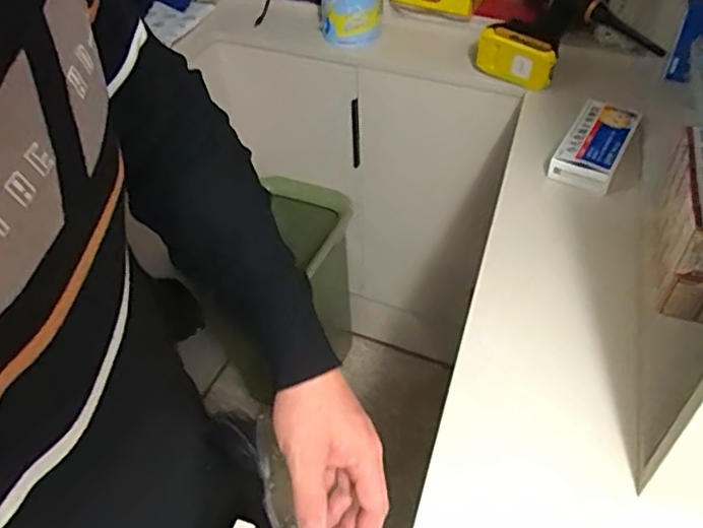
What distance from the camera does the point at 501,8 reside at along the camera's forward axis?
3.546 feet

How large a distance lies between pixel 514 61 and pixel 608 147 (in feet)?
0.69

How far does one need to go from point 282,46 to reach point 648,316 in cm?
78.8

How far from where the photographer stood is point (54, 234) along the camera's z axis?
0.25 metres

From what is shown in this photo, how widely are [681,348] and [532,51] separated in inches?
18.93

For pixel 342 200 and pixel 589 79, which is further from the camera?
pixel 342 200

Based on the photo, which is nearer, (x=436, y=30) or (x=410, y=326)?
(x=436, y=30)

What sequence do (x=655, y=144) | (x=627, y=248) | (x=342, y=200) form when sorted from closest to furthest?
(x=627, y=248), (x=655, y=144), (x=342, y=200)

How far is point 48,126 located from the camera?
24.2 centimetres

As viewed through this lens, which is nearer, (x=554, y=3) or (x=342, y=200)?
(x=554, y=3)

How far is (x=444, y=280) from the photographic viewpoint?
1317mm

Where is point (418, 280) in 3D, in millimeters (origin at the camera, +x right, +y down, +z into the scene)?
(150, 38, 1382)

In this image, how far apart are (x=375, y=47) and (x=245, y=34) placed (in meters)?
0.26

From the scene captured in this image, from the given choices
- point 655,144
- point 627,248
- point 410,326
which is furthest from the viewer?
point 410,326

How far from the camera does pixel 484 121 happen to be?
1027 mm

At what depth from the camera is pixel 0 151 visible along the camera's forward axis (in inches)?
8.74

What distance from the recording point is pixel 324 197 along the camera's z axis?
128.1 cm

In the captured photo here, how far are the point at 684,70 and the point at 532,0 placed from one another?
284mm

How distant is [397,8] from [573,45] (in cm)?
30.1

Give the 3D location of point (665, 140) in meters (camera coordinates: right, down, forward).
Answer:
(0.443, -0.174, 0.866)

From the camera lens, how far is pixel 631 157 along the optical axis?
30.52 inches

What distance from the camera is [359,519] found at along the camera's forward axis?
43.6cm

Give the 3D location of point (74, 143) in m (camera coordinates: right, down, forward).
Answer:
(-0.116, -0.051, 0.258)
